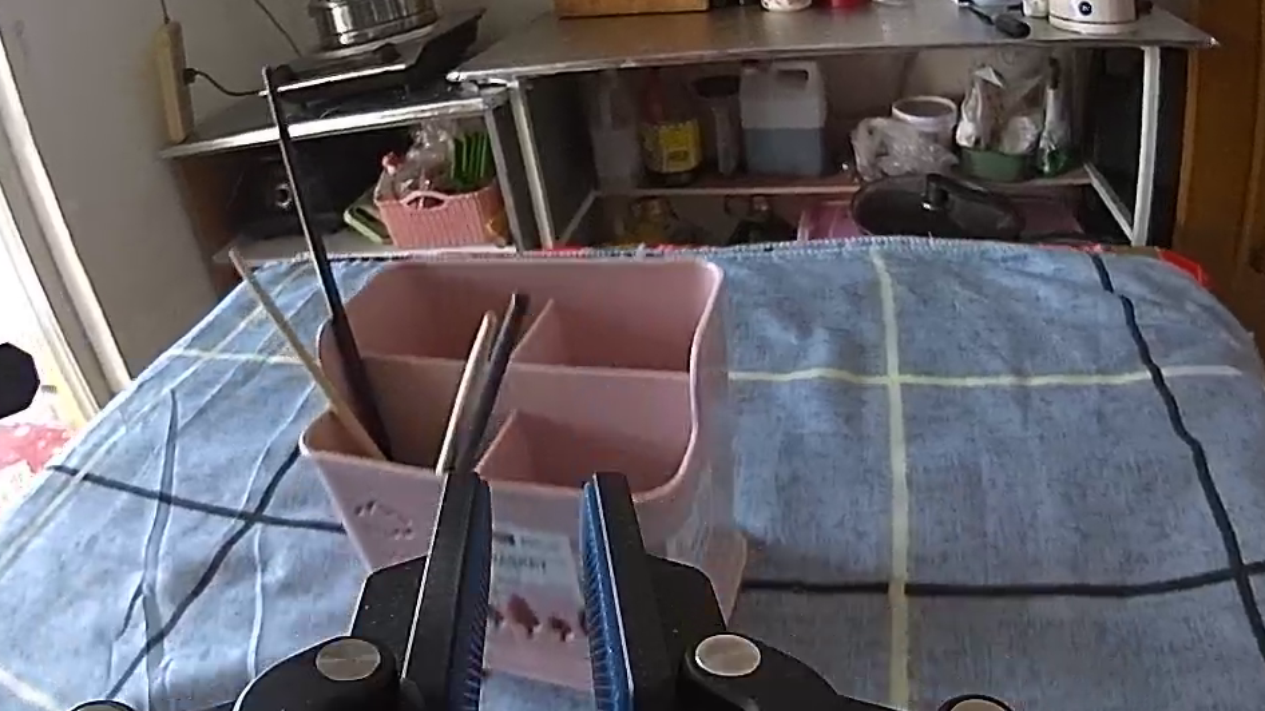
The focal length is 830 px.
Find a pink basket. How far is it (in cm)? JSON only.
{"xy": [589, 400], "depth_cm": 28.7}
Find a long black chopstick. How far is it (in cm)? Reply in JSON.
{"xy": [336, 316], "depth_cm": 31.9}
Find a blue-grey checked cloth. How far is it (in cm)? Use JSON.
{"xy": [1012, 472], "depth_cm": 33.4}
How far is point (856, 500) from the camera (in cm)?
35.2
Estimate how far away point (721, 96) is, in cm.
150.6
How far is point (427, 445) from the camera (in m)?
0.325
